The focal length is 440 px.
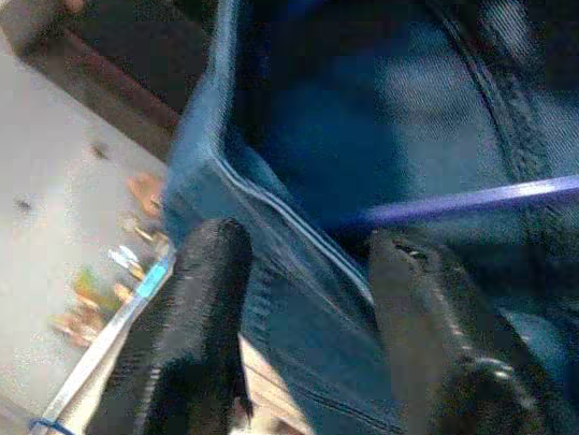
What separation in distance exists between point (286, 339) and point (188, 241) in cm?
6.6

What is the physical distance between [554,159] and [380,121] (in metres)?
0.048

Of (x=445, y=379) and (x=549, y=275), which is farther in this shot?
(x=549, y=275)

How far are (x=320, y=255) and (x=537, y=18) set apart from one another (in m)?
0.089

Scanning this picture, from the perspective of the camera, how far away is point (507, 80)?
4.81 inches

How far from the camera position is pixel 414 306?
0.074 meters

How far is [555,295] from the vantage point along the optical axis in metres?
0.124

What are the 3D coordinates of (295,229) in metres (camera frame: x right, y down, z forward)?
(0.001, 0.003, 0.097)

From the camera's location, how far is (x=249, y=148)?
119mm

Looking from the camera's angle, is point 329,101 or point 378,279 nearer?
point 378,279

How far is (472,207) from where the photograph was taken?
112 millimetres

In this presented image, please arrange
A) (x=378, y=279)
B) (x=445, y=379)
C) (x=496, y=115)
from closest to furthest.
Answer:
(x=445, y=379) < (x=378, y=279) < (x=496, y=115)

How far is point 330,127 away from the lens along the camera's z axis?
0.440 feet

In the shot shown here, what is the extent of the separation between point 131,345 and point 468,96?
11.1 cm

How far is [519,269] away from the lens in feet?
0.403

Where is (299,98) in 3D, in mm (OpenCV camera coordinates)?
(3, -37, 135)

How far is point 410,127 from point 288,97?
38mm

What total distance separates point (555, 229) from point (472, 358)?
7.6cm

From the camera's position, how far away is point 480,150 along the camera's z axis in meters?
0.126

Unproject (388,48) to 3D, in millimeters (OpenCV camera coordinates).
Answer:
(29, -50, 130)

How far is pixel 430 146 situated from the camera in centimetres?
12.9

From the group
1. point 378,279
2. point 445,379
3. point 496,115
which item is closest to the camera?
point 445,379

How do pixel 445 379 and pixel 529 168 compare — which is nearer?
pixel 445 379
